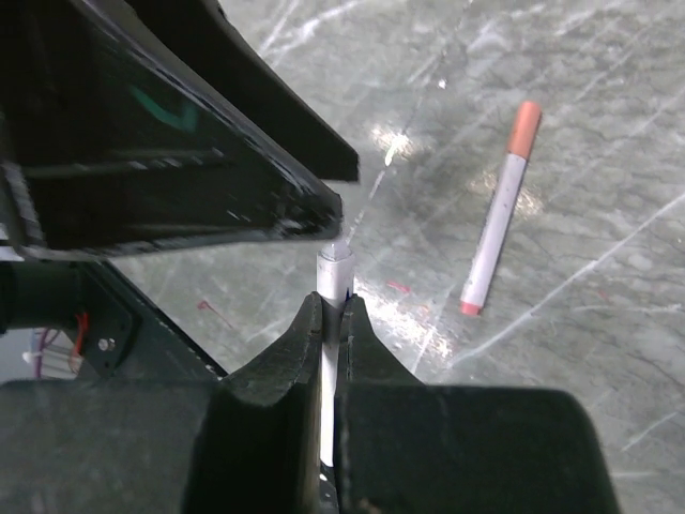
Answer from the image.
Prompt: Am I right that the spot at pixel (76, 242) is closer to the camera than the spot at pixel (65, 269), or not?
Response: yes

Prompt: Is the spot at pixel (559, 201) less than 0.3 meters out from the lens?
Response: yes

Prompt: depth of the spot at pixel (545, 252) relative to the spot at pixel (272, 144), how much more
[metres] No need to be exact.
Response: 0.12 meters

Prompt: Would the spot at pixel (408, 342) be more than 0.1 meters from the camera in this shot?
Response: yes

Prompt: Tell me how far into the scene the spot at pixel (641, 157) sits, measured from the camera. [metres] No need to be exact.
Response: 0.21 meters

